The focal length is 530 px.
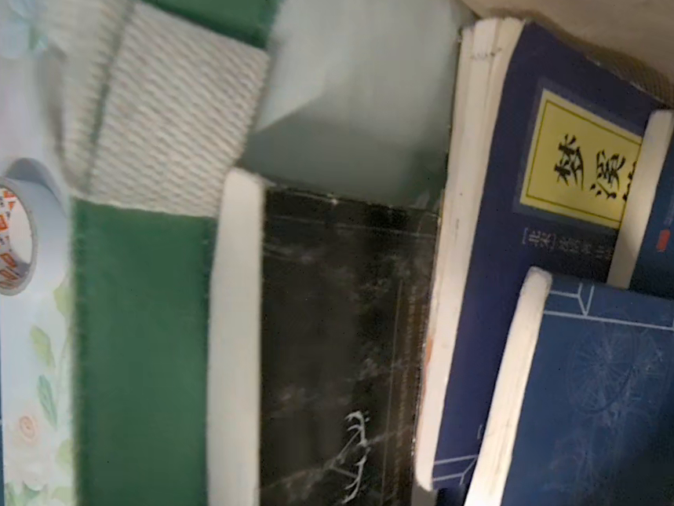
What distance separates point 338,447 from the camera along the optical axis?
0.506 feet

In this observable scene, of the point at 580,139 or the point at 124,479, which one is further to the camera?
the point at 580,139

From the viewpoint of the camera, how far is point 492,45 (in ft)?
0.47

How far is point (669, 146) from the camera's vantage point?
0.535ft

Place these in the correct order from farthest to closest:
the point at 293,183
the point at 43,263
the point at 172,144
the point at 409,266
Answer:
1. the point at 43,263
2. the point at 409,266
3. the point at 293,183
4. the point at 172,144

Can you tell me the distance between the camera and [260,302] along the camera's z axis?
0.13 metres

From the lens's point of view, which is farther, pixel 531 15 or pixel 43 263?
pixel 43 263

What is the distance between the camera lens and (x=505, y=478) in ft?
0.47

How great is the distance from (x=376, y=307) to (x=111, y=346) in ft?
0.22

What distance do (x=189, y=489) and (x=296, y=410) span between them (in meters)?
0.03

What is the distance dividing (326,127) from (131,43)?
0.04 m

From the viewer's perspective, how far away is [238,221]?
0.13 m

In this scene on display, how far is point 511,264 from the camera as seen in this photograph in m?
0.15

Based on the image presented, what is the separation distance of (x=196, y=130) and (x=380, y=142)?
5.2 cm

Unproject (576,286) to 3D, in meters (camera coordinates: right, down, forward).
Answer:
(0.069, 0.008, 0.143)

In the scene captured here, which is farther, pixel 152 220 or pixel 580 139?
pixel 580 139

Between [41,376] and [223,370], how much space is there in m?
0.52

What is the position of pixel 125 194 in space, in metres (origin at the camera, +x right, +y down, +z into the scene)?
(-0.038, -0.009, 0.123)

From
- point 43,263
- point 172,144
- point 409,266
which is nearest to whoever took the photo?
point 172,144

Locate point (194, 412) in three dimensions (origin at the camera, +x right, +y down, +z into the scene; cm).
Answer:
(-3.2, 3.7, 13.9)

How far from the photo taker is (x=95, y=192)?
12.1 centimetres

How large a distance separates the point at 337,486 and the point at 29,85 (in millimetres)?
539

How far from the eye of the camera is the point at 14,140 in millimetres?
608
